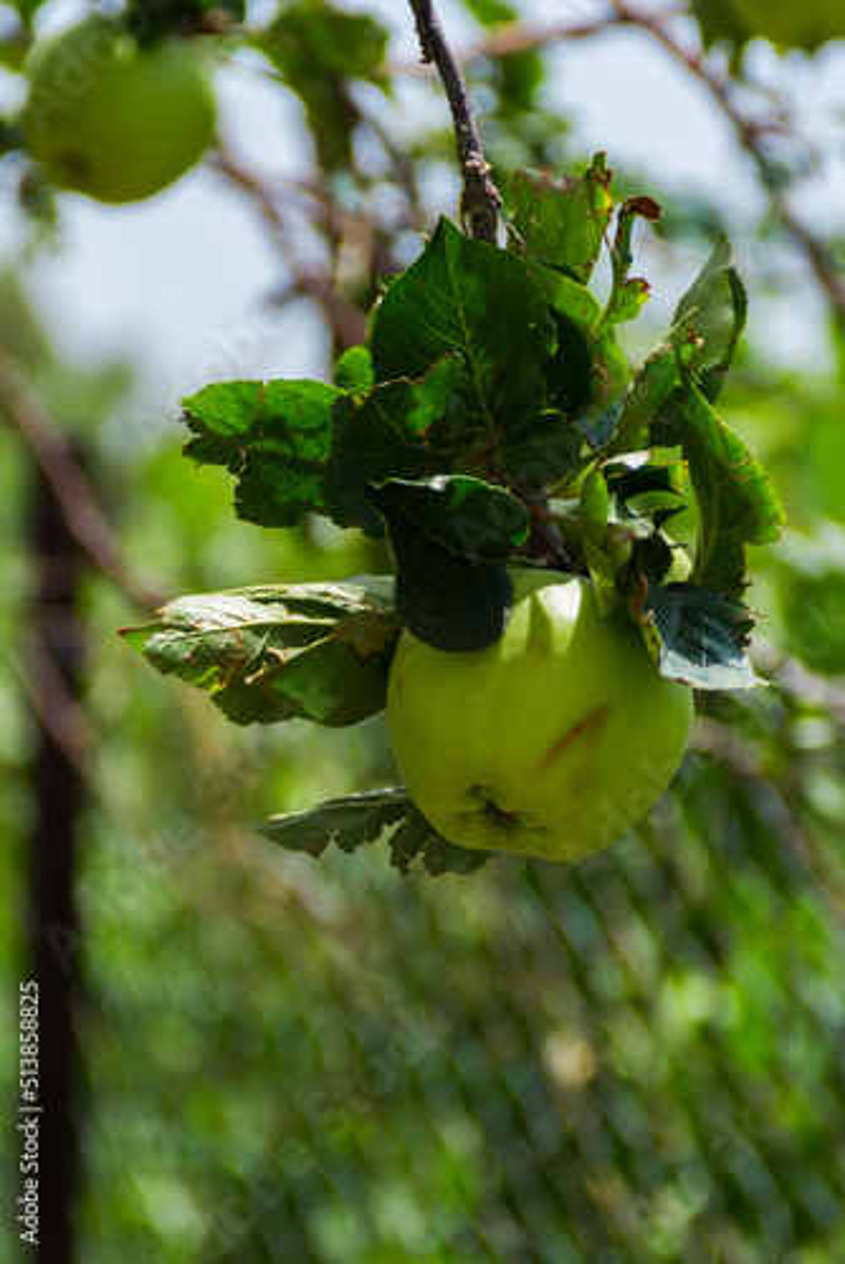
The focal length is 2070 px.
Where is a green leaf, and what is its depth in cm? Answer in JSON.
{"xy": [279, 648], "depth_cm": 49.1}
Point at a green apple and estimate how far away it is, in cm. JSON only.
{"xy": [537, 726], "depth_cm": 47.1}
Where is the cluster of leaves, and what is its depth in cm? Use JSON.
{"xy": [484, 474], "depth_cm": 48.9}
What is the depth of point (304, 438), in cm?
48.6
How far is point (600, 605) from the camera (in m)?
0.475
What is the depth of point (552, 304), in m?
0.480
